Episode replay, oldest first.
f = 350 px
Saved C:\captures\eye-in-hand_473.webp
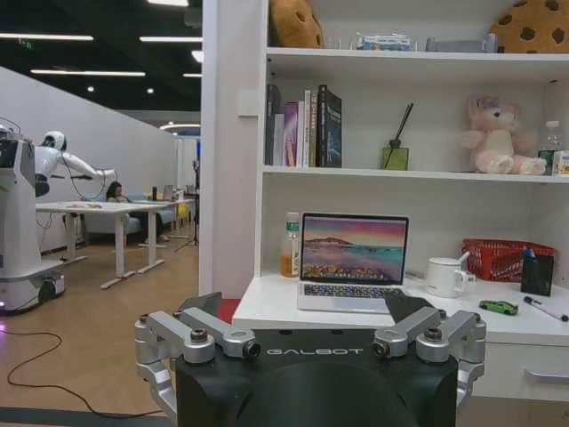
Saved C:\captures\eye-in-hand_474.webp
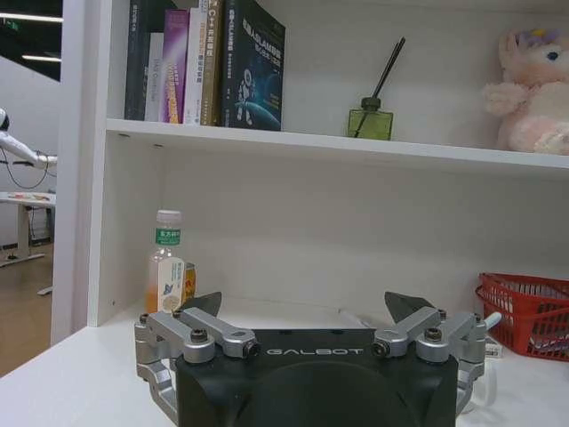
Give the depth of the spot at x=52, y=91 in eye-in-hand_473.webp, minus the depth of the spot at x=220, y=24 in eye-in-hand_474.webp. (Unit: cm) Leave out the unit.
303.8
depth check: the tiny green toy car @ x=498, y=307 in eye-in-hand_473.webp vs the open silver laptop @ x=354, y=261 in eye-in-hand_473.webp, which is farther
open silver laptop
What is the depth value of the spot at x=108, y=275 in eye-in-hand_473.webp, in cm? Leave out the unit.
361.4
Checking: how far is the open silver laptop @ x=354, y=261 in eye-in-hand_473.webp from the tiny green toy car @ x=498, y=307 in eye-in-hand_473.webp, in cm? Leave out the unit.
36.3
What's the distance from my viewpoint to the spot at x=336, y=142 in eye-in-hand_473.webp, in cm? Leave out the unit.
119.1
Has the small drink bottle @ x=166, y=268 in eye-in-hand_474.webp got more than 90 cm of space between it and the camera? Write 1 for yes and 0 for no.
0
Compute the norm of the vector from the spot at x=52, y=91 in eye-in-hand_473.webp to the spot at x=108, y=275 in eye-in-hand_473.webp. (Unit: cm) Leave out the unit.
200.1
